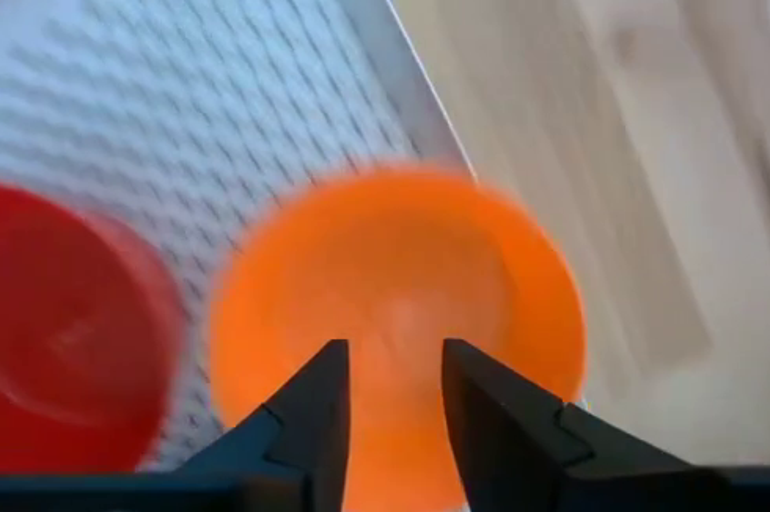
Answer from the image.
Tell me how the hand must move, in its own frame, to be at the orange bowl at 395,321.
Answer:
right 0.1 inches / down 1.1 inches / forward 3.3 inches
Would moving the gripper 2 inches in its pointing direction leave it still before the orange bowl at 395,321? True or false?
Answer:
true
